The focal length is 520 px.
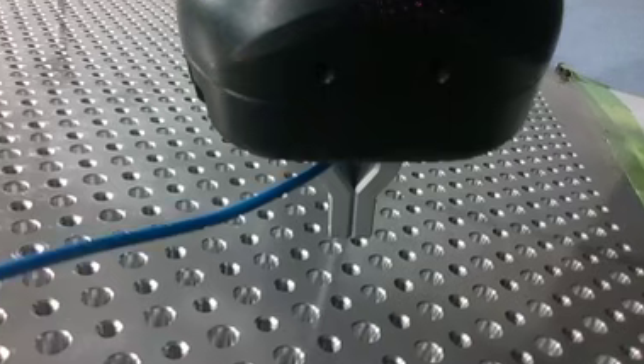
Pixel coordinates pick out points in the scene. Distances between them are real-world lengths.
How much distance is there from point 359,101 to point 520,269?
0.155 meters

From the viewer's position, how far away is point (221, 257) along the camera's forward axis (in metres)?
0.181

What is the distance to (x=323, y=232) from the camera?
209mm

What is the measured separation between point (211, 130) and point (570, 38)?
23.59 inches

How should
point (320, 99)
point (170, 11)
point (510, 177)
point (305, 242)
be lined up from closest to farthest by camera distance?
point (320, 99)
point (305, 242)
point (510, 177)
point (170, 11)

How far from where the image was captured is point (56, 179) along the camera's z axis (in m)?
0.206

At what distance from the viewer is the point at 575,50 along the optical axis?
0.707m

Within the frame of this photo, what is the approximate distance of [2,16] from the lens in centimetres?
38.4

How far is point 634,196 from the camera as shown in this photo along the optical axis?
0.308m

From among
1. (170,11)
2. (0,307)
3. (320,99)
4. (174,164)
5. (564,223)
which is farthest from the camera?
(170,11)

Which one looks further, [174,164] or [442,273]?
[174,164]

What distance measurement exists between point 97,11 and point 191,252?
1.168 ft

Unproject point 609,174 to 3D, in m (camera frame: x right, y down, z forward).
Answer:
(0.183, -0.005, 0.334)

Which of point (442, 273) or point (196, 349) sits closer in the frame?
point (196, 349)

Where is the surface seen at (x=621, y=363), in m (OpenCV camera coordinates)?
(0.100, 0.061, 0.173)

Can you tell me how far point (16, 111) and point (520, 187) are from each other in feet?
0.865

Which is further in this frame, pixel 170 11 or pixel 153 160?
pixel 170 11

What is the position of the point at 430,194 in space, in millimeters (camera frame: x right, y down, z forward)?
(54, 6, 257)

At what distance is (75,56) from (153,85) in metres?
0.064

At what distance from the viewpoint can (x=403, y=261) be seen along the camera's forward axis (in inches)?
7.90

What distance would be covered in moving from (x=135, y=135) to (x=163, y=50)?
15.1 cm

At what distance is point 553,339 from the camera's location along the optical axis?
17.7cm

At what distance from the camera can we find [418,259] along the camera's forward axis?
0.670ft
